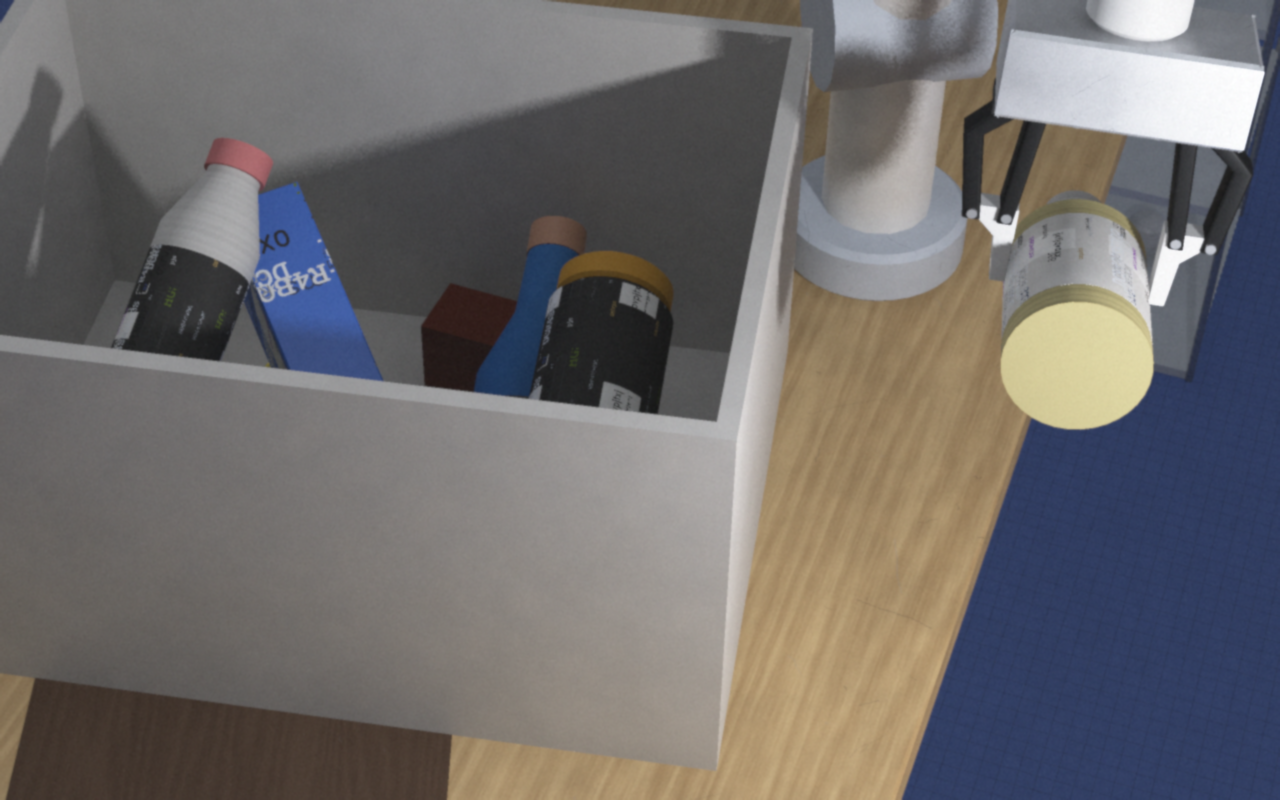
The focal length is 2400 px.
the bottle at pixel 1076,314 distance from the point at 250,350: 531 mm.
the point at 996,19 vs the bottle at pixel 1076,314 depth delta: 284 mm.
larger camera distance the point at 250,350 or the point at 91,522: The point at 250,350.
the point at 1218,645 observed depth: 2378 mm.
